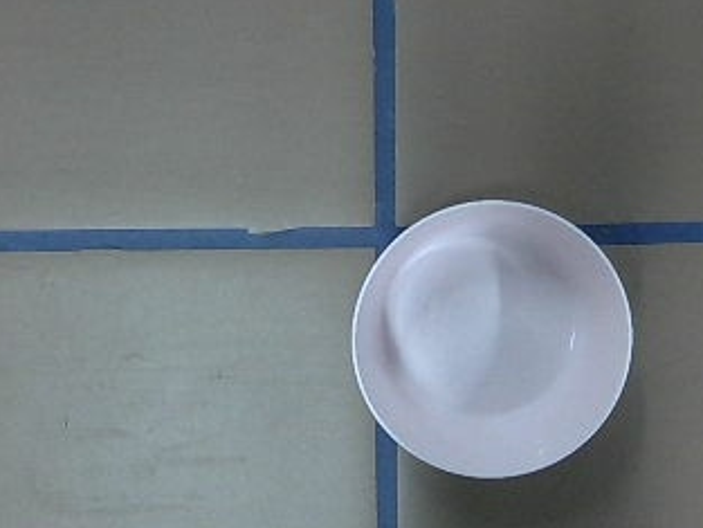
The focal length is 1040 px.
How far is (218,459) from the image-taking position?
49.7 cm

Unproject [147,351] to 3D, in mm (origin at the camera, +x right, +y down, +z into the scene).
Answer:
(-96, 41, 493)

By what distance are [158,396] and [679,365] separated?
9.68 inches

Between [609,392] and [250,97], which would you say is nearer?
[609,392]

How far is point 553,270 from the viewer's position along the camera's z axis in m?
0.469

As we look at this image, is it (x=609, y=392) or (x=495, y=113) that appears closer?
(x=609, y=392)

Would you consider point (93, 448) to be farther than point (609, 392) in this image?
Yes

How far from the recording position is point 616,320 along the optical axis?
17.63 inches

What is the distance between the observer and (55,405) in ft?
1.632

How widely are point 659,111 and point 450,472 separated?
0.195 m

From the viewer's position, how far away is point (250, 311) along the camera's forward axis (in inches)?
19.29

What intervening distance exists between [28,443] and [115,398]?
47mm

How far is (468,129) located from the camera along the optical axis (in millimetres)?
479

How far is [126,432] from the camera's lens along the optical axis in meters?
0.497

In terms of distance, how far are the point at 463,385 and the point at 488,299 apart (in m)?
0.042

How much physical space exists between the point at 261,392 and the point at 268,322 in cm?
3.3

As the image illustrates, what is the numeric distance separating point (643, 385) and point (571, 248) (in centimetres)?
8.4

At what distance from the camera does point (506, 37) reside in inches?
18.68

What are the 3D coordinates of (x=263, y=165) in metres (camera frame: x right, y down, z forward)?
(-0.040, -0.046, 0.484)

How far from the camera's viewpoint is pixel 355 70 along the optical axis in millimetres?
478

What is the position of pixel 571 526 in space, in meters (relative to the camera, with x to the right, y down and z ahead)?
(0.105, 0.125, 0.494)
